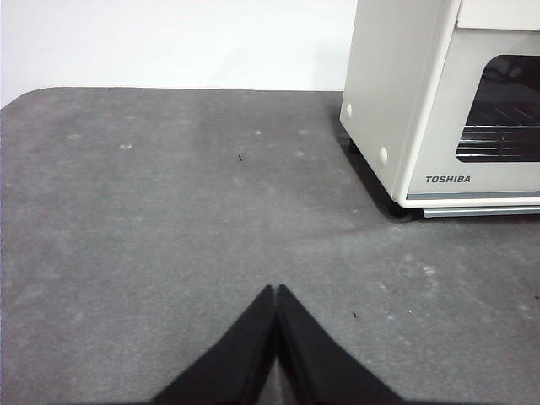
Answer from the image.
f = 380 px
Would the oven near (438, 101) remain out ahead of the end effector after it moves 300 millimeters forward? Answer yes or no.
No.
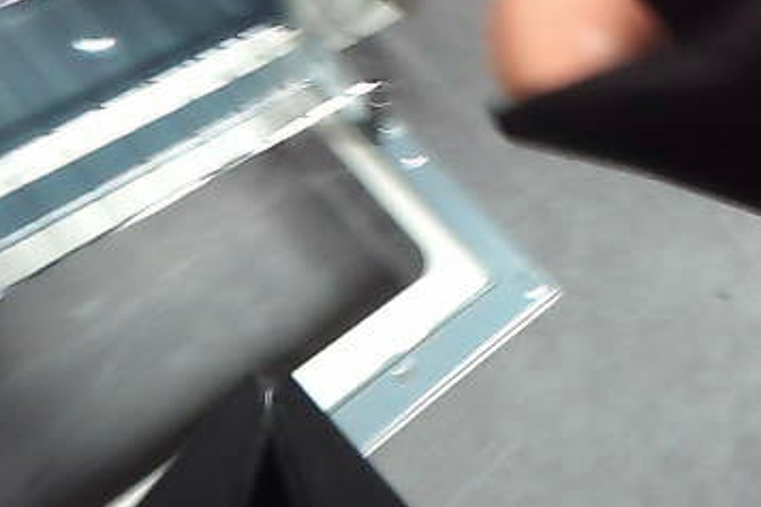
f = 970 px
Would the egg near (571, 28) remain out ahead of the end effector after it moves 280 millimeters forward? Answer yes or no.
No.
